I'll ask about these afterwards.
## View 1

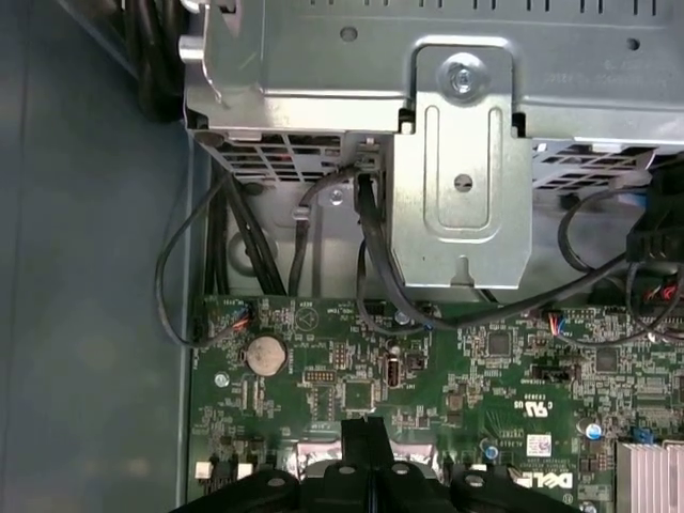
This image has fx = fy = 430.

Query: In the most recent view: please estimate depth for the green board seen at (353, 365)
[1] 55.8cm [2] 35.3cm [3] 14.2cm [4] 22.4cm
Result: 4
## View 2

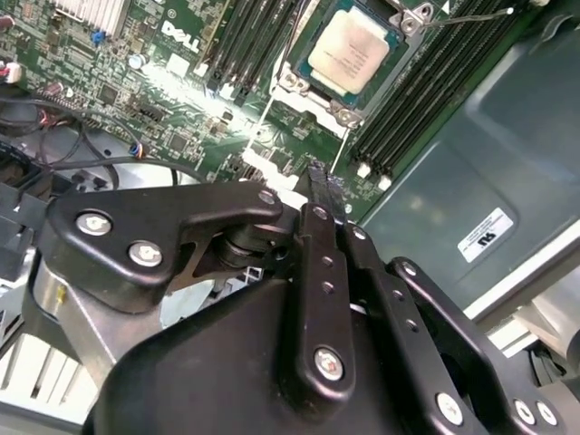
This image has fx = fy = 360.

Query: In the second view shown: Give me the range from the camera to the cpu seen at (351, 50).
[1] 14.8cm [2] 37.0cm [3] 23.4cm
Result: 3
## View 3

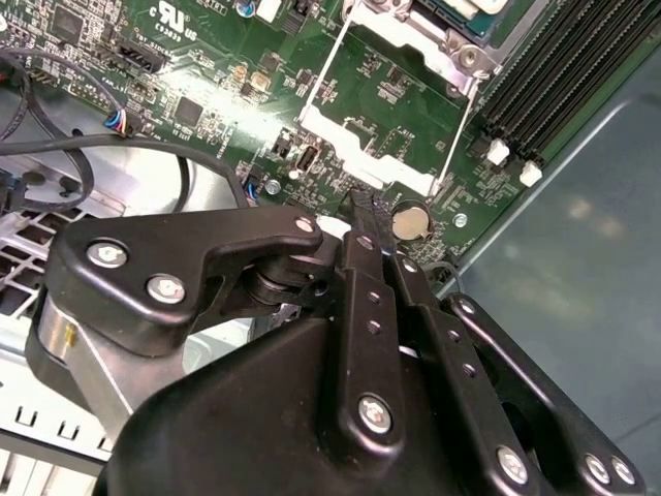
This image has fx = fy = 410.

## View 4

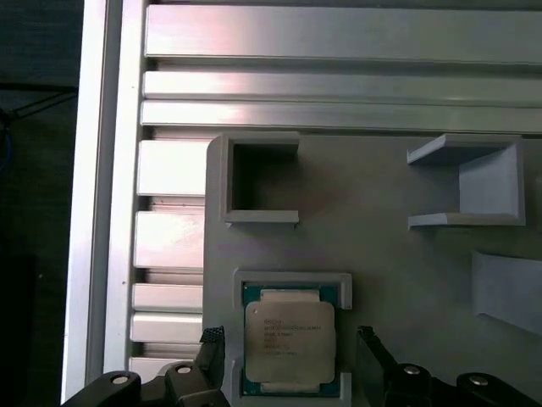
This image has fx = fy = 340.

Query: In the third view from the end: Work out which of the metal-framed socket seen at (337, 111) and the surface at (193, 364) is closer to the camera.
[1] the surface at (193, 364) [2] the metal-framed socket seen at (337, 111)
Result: 1
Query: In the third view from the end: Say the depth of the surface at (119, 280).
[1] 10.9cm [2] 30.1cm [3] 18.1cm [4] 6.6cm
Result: 4
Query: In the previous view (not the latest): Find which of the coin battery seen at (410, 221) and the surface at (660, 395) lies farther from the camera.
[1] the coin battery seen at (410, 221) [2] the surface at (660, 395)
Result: 1
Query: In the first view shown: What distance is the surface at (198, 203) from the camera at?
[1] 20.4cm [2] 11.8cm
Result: 1
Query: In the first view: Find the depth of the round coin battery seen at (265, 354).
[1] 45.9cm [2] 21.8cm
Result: 2
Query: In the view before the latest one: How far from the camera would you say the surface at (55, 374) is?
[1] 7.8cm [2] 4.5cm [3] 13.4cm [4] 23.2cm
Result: 1
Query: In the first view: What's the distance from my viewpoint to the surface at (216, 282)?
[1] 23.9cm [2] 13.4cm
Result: 1
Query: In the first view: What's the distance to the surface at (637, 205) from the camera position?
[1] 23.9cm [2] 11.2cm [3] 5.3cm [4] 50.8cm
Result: 1
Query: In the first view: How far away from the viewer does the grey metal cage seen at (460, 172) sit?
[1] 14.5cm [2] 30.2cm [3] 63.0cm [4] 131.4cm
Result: 1
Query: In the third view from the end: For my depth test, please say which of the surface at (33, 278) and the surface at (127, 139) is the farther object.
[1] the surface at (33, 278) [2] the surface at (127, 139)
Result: 2
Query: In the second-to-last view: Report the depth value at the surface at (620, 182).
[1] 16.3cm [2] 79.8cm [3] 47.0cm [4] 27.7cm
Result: 1
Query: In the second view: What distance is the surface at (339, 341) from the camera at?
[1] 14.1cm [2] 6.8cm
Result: 2
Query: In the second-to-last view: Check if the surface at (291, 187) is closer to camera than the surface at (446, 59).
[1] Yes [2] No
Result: 2
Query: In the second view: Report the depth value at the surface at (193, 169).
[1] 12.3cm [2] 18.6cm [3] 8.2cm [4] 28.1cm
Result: 4
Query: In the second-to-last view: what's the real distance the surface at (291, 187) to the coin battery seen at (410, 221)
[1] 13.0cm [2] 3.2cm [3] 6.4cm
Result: 3
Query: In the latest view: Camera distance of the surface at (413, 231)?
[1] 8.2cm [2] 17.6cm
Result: 2
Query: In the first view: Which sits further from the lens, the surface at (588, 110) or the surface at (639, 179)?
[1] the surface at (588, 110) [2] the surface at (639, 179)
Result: 2
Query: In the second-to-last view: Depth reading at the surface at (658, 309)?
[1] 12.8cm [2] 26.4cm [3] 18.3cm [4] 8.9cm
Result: 1
